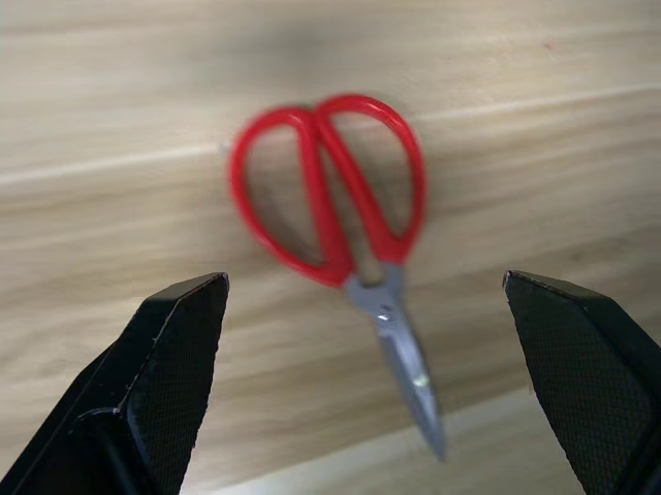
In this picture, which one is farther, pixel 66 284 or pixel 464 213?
pixel 464 213

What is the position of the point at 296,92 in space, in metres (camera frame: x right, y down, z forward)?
(-0.017, -0.080, 0.207)

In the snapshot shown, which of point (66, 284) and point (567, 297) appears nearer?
point (567, 297)

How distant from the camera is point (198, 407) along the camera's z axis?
8.0 cm

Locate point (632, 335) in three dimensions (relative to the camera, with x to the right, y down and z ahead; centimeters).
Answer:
(5.1, 1.5, 6.8)

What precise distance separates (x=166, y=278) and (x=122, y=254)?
0.072 feet

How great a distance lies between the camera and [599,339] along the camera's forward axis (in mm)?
68

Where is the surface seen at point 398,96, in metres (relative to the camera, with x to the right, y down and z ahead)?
(0.036, -0.082, 0.216)

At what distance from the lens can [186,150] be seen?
0.626ft

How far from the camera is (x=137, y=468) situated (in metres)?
0.061

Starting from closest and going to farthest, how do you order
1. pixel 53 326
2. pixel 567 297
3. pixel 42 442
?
pixel 42 442 < pixel 567 297 < pixel 53 326

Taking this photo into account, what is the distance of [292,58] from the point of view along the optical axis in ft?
0.691

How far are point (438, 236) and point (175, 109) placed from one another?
14.2 centimetres

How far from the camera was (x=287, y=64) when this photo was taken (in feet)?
0.687

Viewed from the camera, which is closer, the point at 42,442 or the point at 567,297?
the point at 42,442

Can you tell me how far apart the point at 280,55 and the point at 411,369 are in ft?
0.559

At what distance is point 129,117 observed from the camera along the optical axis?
0.620ft

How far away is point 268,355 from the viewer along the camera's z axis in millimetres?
179

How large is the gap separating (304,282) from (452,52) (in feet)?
0.513

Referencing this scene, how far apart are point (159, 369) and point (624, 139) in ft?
0.909

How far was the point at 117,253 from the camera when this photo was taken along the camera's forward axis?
6.91 inches

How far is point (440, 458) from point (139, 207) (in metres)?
0.178

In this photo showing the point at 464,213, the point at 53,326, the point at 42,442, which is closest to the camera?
the point at 42,442
